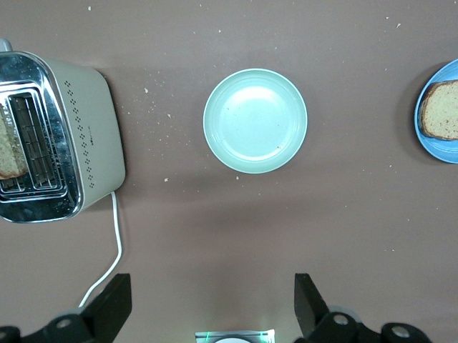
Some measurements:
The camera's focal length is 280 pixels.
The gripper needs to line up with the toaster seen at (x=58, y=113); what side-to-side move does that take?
23.2 cm to the left.
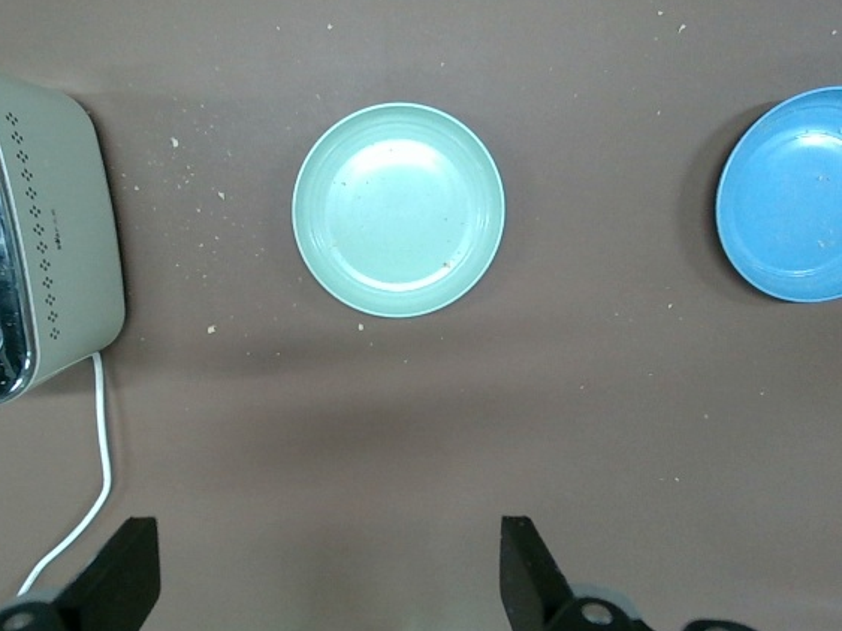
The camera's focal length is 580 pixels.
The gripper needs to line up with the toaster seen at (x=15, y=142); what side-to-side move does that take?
24.0 cm to the left.
